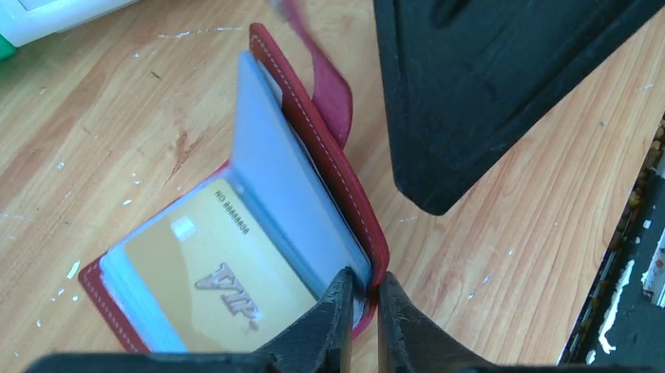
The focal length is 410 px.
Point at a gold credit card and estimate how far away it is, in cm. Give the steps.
Location: (219, 277)
Opposite edges: (165, 314), (269, 239)
Size in pixels = sqrt((269 - 165)^2 + (314 - 239)^2) = 128 px
Physical size ≈ 5.2 cm
Depth = focal length * physical size / size in pixels = 410 * 5.2 / 128 = 16.7 cm
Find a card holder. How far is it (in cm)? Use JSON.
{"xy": [323, 135], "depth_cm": 14.2}
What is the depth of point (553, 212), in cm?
19.7
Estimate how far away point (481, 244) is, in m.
0.192
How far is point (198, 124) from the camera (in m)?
0.206
